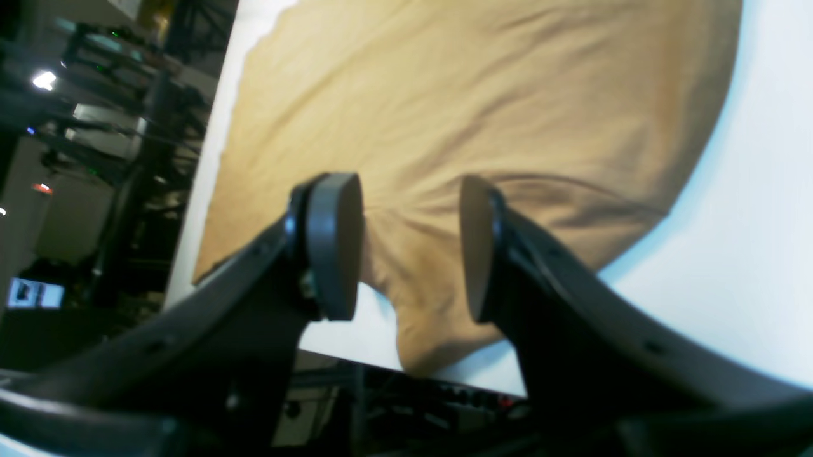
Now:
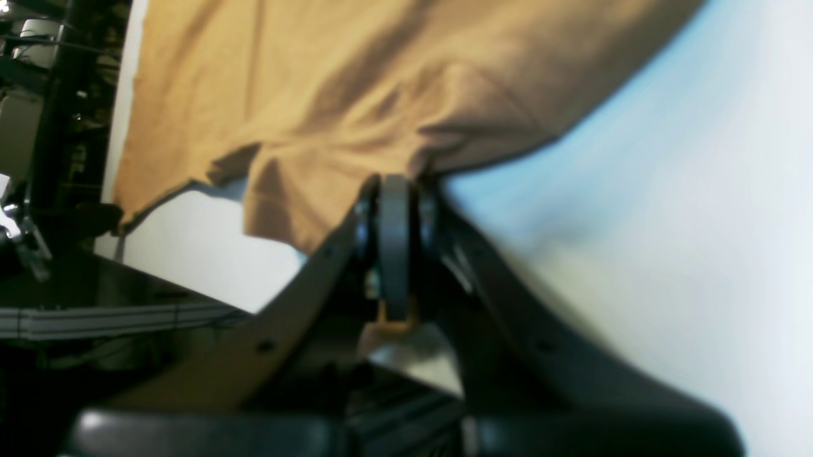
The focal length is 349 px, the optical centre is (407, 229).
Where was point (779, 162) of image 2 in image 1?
[737, 196]
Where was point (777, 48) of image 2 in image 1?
[722, 126]
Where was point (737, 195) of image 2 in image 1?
[714, 220]
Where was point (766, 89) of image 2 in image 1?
[720, 151]
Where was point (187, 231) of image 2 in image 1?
hidden
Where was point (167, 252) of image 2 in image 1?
hidden
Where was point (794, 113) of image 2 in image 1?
[741, 165]
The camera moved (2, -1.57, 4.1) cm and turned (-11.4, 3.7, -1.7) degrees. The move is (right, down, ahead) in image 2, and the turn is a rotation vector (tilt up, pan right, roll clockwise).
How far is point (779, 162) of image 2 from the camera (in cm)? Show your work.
Match in image 1: (737, 196)
Lens distortion: small
Corrected for the turn = (737, 196) rotated by (11.4, -3.7, 1.7) degrees = (709, 137)
Parallax in x = 709 − 779 = -70 px
Pixels from centre = 709 − 407 = 302 px
Depth = (focal length × move right − pixels from centre × move ahead) / parallax = (349 × 2 − 302 × 4.1) / (-70) = (698 − 1238.2) / (-70) = -540.2 / (-70) = 7.7 cm
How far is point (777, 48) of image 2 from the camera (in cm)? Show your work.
Match in image 1: (722, 126)
Lens distortion: too large to triangulate
Depth by eye ≈ 7.7 cm
